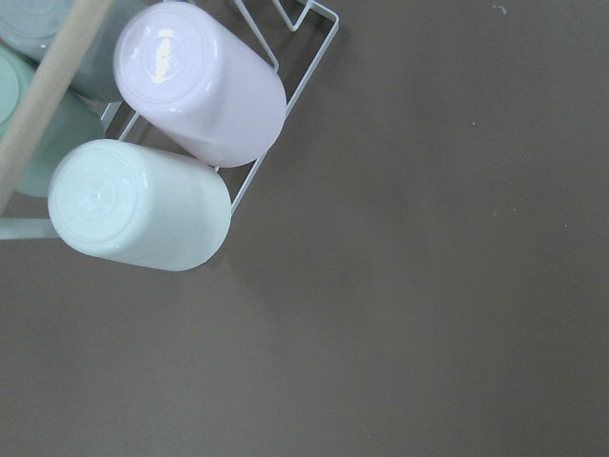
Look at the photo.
Question: Estimate how far from the lens pixel 260,367 is.
Answer: The distance between the lens and pixel 260,367 is 373 millimeters.

Question: If I'm looking through this camera, how far away is pixel 366,189?
Answer: Pixel 366,189 lies at roughly 361 millimeters from the camera.

Question: Which has the lower depth value, pixel 11,29 or pixel 266,287?
Answer: Of pixel 11,29 and pixel 266,287, the lower depth value goes to pixel 11,29.

Question: Relative to pixel 12,177, how far back does pixel 534,98 sit?
Answer: The depth of pixel 534,98 minus the depth of pixel 12,177 comes out to 151 millimeters.

Question: If I'm looking through this camera, how far away is pixel 171,355?
Answer: The z-distance from the camera to pixel 171,355 is 379 millimeters.

